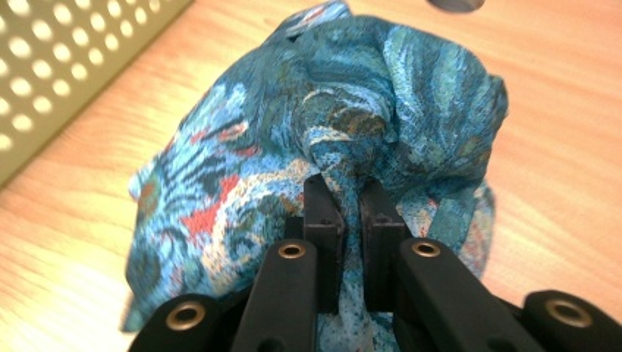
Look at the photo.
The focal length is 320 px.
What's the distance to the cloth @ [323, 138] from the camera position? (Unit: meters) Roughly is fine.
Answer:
About 0.09 m
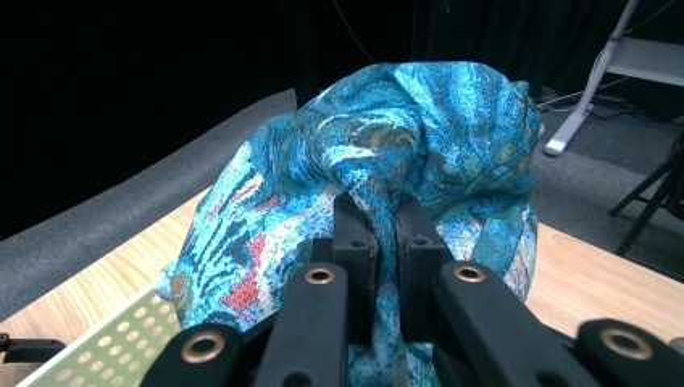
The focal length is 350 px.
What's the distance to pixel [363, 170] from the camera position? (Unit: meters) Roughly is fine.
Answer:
About 0.09 m
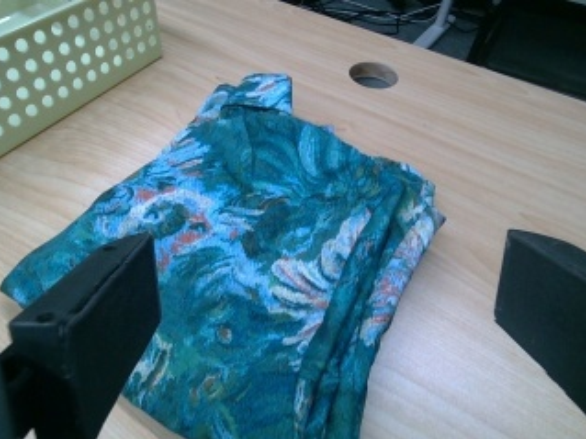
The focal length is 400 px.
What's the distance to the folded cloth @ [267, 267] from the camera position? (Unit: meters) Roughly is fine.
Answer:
About 0.24 m
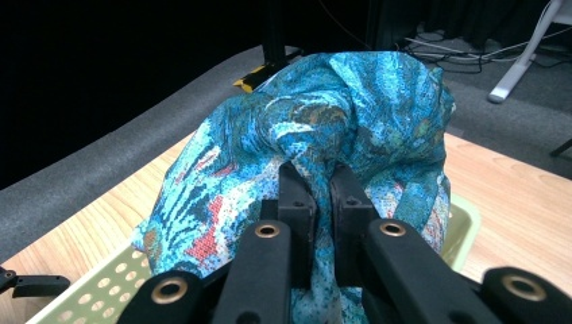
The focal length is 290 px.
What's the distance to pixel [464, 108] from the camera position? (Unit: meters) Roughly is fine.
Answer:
About 1.42 m
